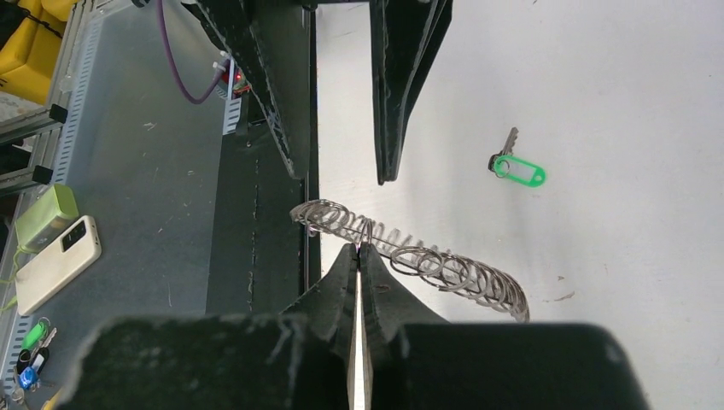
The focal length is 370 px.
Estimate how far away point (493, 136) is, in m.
0.38
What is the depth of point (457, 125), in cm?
39.8
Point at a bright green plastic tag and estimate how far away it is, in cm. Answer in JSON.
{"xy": [516, 170], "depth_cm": 36.0}
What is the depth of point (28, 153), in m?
0.69
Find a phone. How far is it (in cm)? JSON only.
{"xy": [68, 255], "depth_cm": 54.8}
